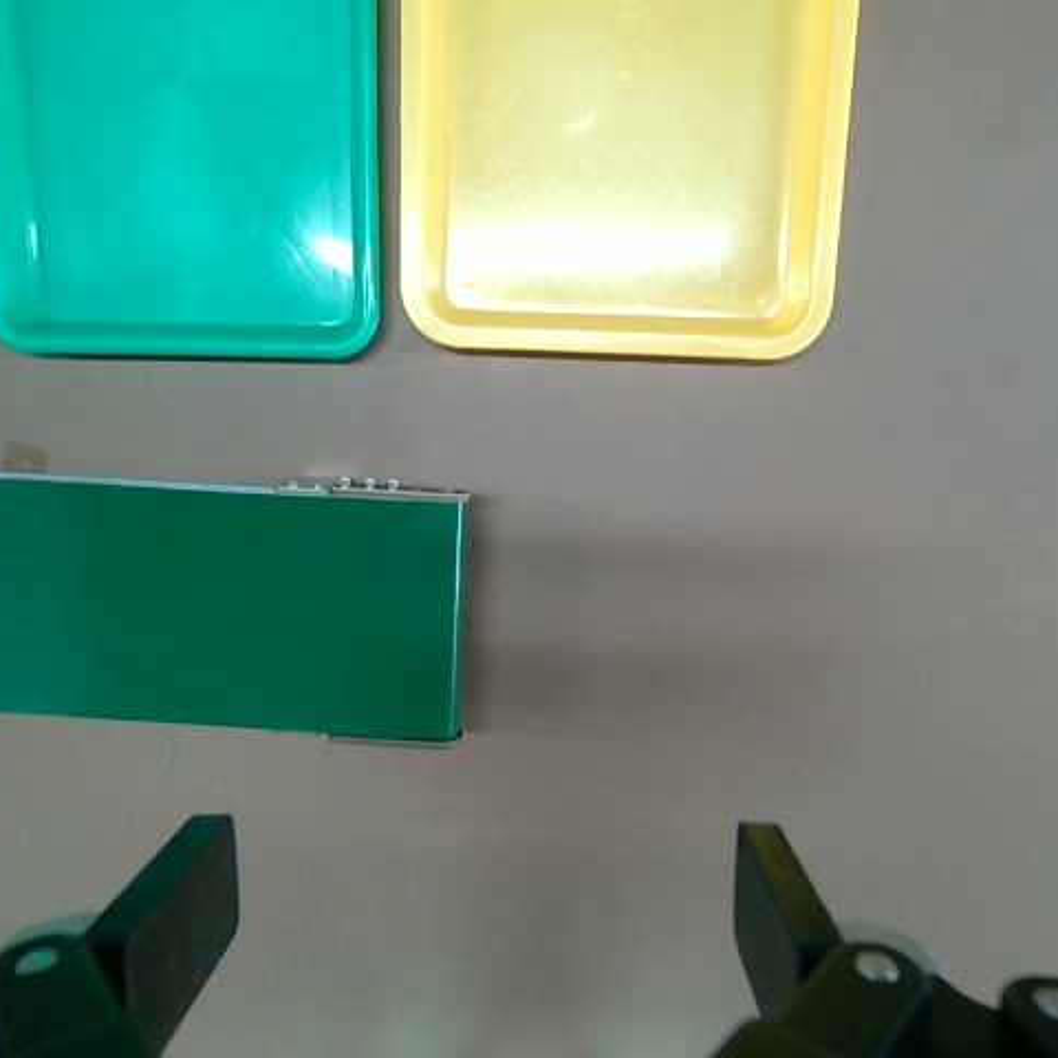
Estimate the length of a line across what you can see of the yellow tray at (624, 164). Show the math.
Real size: about 26.5 cm
Edges: (404, 179), (843, 179)
Size in the image = 843 - 404 = 439 px
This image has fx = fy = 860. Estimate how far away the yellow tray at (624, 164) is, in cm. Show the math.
Distance = focal length * real size / size in the image = 860 * 26.5 / 439 = 51.9 cm
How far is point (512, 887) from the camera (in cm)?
62.1
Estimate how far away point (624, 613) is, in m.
0.583
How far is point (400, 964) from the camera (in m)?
0.634
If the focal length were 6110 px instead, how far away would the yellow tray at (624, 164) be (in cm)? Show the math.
Distance = focal length * real size / size in the image = 6110 * 26.5 / 439 = 368.8 cm
